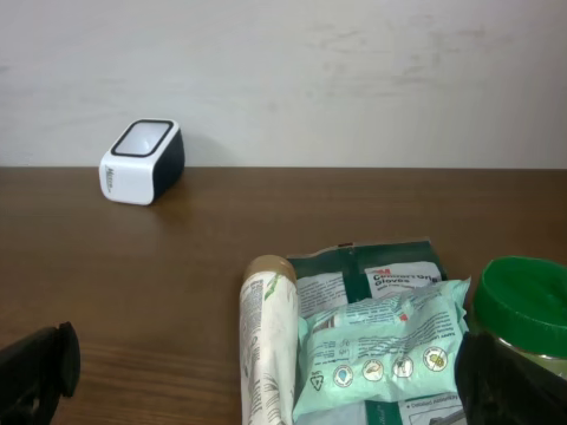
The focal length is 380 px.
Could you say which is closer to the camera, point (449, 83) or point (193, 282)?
point (193, 282)

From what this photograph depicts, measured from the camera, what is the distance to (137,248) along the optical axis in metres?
0.43

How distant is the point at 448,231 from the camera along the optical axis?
0.45 m

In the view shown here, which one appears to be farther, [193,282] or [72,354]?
[193,282]

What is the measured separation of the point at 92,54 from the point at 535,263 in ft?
2.02

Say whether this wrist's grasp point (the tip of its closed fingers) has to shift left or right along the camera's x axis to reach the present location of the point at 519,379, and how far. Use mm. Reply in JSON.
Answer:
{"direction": "right", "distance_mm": 52}

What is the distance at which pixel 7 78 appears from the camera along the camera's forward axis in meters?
0.60

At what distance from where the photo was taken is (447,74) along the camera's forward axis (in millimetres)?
543

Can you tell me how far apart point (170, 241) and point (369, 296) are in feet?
0.80

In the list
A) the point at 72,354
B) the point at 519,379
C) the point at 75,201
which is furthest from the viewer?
the point at 75,201

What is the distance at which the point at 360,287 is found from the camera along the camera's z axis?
322 millimetres

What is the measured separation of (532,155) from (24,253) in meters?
0.70

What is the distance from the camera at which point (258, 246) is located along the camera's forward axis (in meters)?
0.43

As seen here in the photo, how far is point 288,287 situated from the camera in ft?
1.00

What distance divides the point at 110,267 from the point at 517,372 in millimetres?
402

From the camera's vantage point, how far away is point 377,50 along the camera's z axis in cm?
53.4

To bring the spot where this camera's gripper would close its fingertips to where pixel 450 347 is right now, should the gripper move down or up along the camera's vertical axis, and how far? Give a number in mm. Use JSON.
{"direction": "down", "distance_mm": 40}

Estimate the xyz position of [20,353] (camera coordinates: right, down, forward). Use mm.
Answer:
(-54, 29, 75)

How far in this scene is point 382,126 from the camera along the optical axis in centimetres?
58.6

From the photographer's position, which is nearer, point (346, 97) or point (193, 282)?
point (193, 282)

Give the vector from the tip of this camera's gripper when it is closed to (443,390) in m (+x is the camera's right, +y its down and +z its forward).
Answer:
(0.094, 0.063, 0.120)

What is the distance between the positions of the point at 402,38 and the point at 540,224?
0.29 m

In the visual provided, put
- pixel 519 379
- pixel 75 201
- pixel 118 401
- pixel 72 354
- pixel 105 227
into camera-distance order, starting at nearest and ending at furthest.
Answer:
1. pixel 519 379
2. pixel 72 354
3. pixel 118 401
4. pixel 105 227
5. pixel 75 201

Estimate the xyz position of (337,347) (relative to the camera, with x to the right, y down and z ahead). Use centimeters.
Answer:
(3.5, 8.8, 25.3)

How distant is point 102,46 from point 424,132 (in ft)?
1.65

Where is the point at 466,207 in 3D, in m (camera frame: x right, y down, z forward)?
(0.230, -0.007, 0.500)

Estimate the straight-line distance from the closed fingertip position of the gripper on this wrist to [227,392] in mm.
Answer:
206
